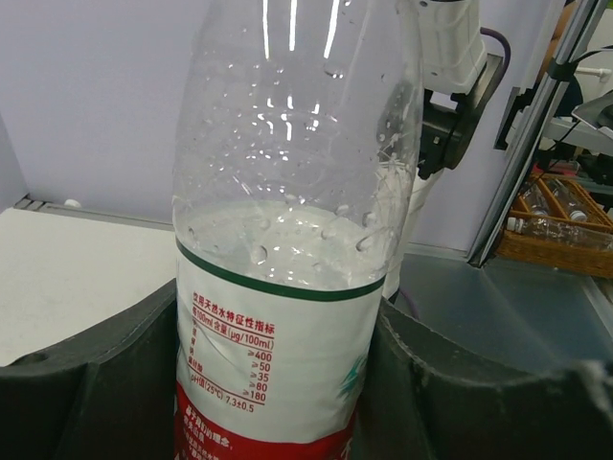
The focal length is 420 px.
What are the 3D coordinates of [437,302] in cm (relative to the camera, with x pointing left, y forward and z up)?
(-24.7, 79.6, -13.7)

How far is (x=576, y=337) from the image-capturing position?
764mm

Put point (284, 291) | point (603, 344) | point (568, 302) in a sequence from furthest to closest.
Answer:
point (568, 302), point (603, 344), point (284, 291)

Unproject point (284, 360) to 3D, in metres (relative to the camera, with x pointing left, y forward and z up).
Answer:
(0.004, 0.080, -0.025)

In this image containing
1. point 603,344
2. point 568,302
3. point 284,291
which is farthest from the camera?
point 568,302

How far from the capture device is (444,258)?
0.905 metres

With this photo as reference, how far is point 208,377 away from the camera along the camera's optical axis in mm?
84

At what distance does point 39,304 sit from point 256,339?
762mm

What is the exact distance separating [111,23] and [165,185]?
0.329m

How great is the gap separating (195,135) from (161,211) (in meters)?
0.920

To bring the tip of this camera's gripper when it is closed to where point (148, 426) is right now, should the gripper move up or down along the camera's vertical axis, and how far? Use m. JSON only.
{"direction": "down", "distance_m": 0.025}

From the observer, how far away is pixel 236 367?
0.265 feet

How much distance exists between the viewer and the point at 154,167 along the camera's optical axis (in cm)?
88.1

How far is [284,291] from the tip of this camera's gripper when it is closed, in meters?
0.074

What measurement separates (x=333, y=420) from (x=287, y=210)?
0.050 metres

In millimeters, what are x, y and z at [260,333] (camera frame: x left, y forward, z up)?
(9, 78, -19)

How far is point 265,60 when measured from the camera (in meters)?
0.076

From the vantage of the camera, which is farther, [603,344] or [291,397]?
[603,344]

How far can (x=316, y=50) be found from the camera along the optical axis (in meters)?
0.075

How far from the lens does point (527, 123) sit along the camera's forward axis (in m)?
0.735

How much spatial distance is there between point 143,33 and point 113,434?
0.800 m

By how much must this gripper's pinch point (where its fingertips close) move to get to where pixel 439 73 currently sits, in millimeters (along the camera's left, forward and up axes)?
(-141, 261, 171)

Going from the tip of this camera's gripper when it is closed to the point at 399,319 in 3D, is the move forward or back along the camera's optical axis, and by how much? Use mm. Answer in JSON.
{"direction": "back", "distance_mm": 48}

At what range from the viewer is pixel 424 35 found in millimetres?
368

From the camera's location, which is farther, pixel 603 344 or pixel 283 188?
pixel 603 344
